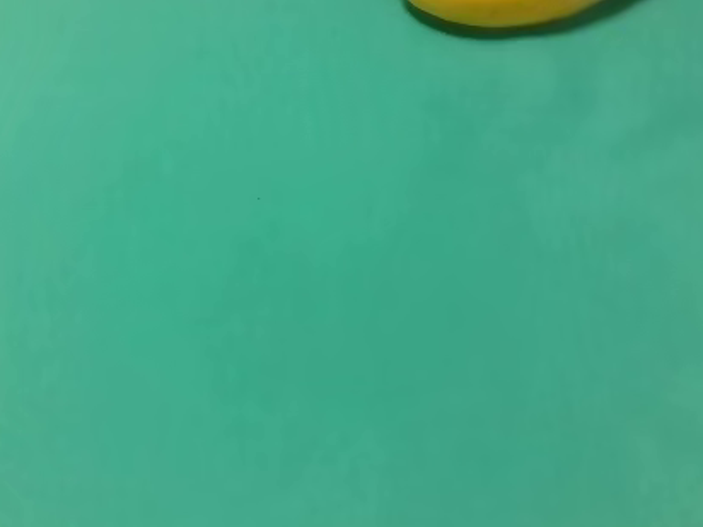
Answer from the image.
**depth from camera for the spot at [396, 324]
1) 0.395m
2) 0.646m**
1

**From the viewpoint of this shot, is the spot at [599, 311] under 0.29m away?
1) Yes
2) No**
2

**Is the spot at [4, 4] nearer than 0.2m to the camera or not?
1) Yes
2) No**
2

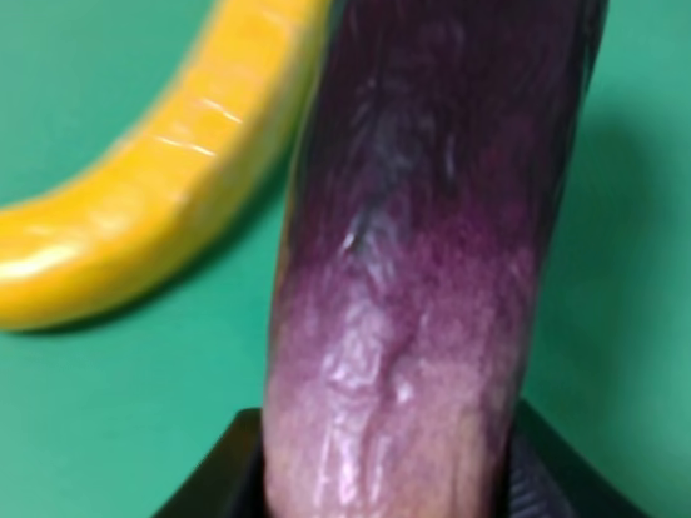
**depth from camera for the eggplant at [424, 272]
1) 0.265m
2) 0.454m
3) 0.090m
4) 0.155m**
3

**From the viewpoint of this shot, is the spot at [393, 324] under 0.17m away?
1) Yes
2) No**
1

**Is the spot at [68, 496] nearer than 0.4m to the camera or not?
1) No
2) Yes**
2

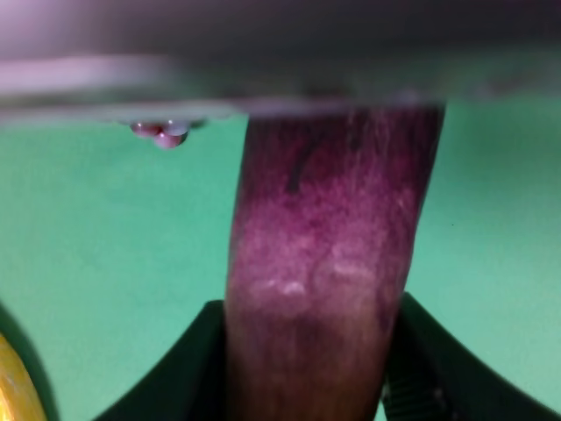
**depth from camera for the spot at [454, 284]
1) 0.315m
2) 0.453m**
1

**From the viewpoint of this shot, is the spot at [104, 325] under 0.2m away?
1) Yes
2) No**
2

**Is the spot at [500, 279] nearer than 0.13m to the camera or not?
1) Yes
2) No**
2

